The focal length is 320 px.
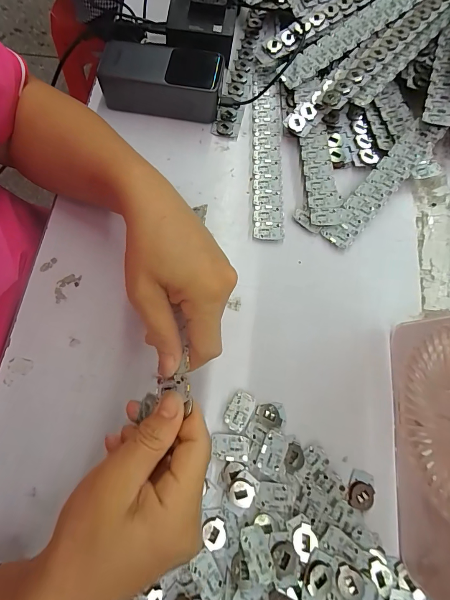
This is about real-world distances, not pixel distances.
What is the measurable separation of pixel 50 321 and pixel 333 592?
292 mm

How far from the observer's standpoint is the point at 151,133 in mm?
339

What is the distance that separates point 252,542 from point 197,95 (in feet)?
1.26

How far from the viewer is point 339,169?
0.34 metres

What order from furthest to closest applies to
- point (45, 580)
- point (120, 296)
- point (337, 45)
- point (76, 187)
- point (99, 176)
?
1. point (337, 45)
2. point (120, 296)
3. point (76, 187)
4. point (99, 176)
5. point (45, 580)

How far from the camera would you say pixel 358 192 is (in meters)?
0.33

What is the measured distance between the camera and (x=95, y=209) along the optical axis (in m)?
0.30

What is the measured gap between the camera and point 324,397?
308 millimetres

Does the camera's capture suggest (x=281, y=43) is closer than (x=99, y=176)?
No

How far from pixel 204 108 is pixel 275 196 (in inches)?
4.80

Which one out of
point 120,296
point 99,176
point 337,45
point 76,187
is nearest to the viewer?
point 99,176

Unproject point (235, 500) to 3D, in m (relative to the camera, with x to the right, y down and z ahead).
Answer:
(0.005, 0.144, 0.273)

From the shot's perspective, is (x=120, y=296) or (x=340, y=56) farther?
(x=340, y=56)

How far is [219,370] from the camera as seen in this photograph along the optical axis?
0.30m

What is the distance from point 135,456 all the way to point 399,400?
0.714ft

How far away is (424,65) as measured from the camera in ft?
1.11

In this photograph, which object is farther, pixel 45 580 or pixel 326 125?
pixel 326 125

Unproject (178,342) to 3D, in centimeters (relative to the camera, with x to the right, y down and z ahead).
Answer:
(-3.4, 2.6, 22.5)

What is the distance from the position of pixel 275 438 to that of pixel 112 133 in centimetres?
28.6

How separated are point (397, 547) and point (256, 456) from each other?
11.8cm

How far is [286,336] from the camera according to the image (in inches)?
12.28

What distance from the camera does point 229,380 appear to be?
0.979 feet

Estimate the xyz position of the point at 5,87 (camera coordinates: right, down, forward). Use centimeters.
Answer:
(-18.4, -17.8, 22.3)
